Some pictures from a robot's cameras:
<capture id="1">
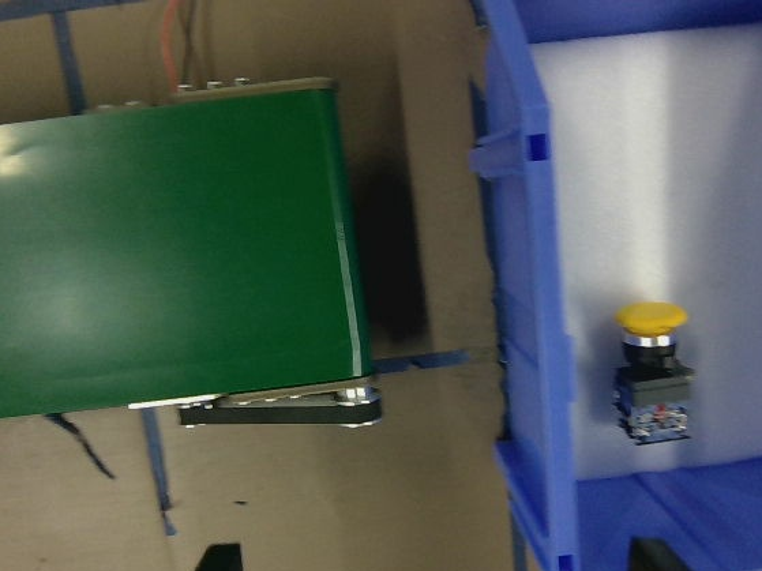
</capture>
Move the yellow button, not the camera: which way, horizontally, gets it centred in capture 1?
left
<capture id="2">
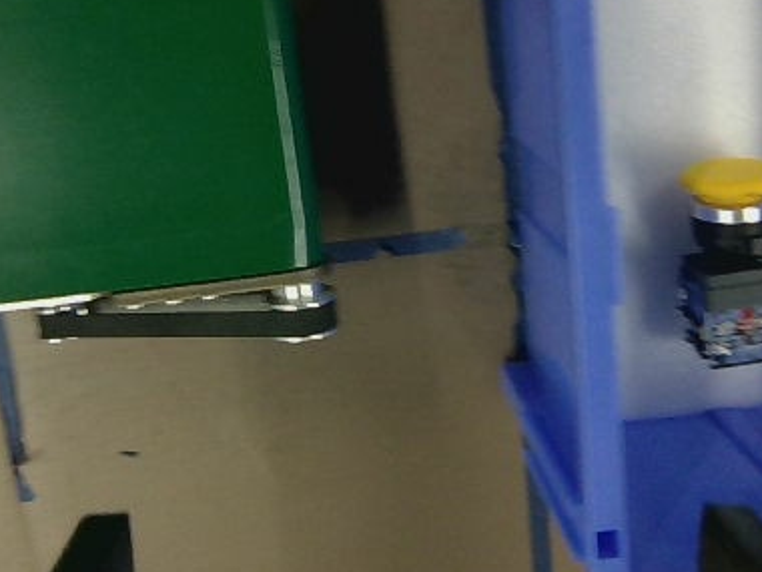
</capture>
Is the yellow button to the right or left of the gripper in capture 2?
right
